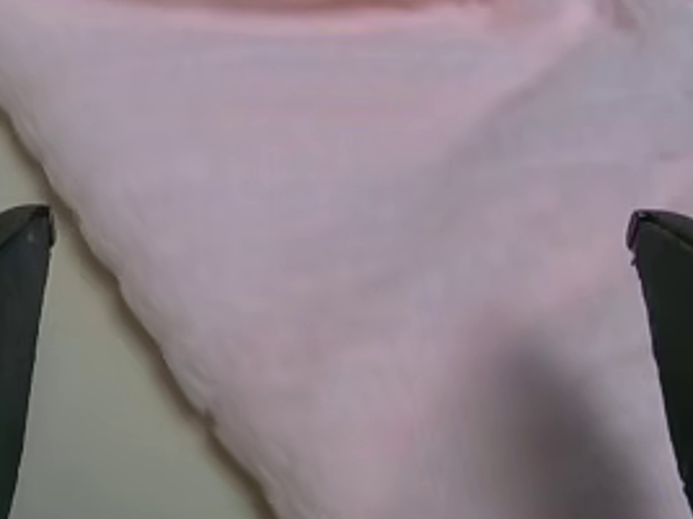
Next, the distance between the surface at (x=347, y=295) and the pink cloth at (x=453, y=184). Answer in a sentence.
The segment joining the surface at (x=347, y=295) and the pink cloth at (x=453, y=184) has a length of 0.033 m.
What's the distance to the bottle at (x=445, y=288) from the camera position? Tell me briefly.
I can't find the bottle in this picture.
